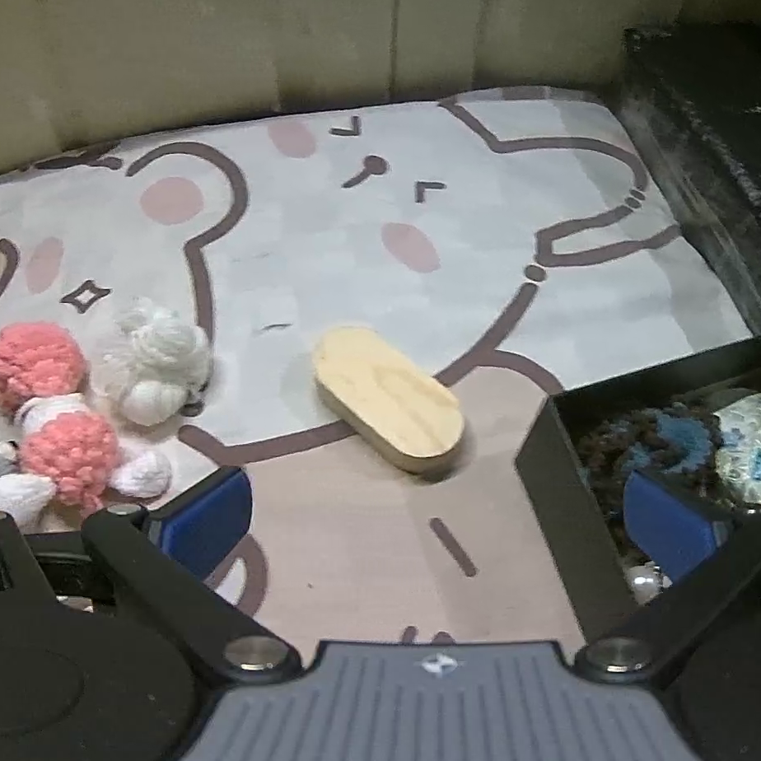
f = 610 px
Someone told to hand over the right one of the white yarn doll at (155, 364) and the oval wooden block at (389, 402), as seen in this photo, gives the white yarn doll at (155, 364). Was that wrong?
yes
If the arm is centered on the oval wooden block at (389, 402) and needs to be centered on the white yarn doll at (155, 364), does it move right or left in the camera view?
left
